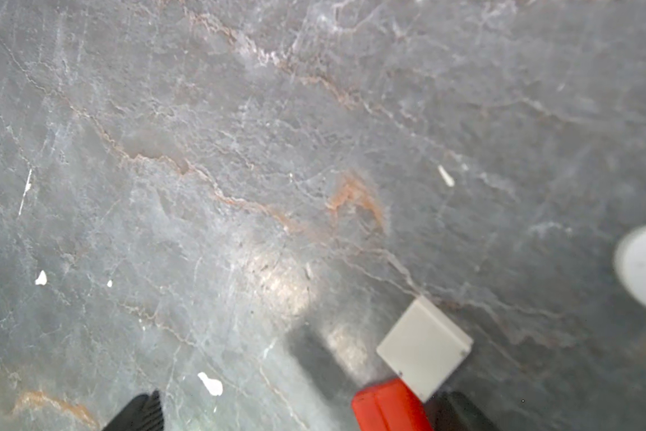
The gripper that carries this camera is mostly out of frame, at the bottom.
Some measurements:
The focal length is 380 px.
Query: The white square cap seen at (423, 348): left or right of the hand?
Result: right
Query: distance camera the small red cap seen at (393, 422)
Answer in centimetres. Just the number.
Result: 9.7
Query: left/right + up/down from the gripper axis to the small red cap seen at (393, 422)
Answer in centimetres.
Result: 2.3 right, 0.4 down
Query: Given the gripper's current pointing direction, how far ahead of the fingertips is the white square cap seen at (423, 348)? Answer in centimetres. Just the number.
Result: 0.9
Query: How big a vertical shift, in the gripper frame, aims the gripper at the white square cap seen at (423, 348)? Answer in centimetres.
Result: 1.1 up
